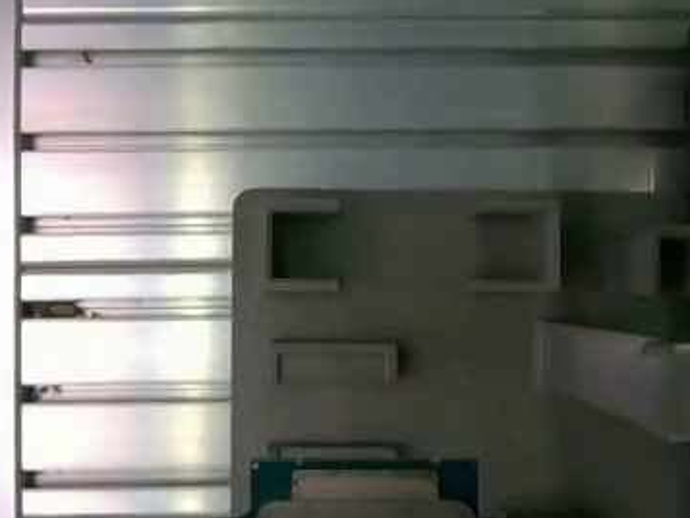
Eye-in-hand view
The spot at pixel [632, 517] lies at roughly 361 mm from the camera.
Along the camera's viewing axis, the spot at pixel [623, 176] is 370 mm out.
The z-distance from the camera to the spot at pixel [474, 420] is 358 mm.
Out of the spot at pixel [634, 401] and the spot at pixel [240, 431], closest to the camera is the spot at pixel [634, 401].
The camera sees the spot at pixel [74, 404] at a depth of 355 mm.
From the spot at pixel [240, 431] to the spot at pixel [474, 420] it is 109 mm.
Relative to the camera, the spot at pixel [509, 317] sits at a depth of 360 mm.
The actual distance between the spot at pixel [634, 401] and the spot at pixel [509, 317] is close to 120 mm.
